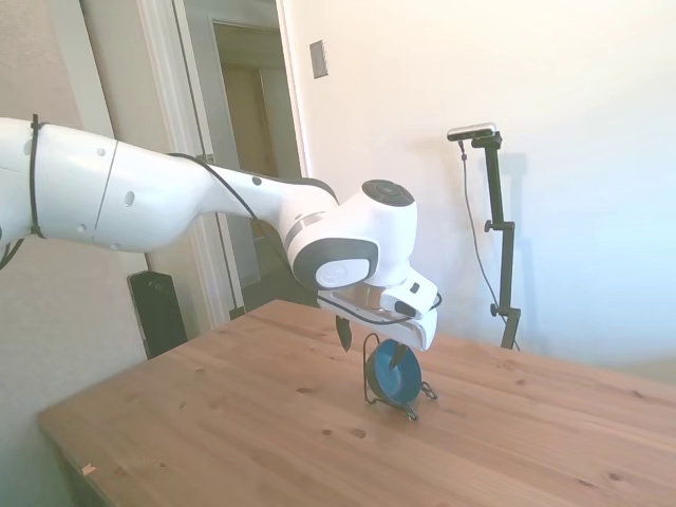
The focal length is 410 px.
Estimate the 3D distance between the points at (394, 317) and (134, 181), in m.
0.403
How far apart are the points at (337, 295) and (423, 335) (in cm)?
14.9
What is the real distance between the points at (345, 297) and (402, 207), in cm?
20.9
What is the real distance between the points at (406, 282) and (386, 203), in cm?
14.5
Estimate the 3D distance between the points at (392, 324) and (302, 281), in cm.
18.6
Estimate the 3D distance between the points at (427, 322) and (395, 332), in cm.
6.5
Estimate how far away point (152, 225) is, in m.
0.404
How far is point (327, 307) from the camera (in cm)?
69.5
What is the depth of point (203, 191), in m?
0.471
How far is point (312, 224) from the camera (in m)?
0.518
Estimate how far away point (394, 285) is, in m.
0.579
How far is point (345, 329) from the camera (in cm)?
71.4
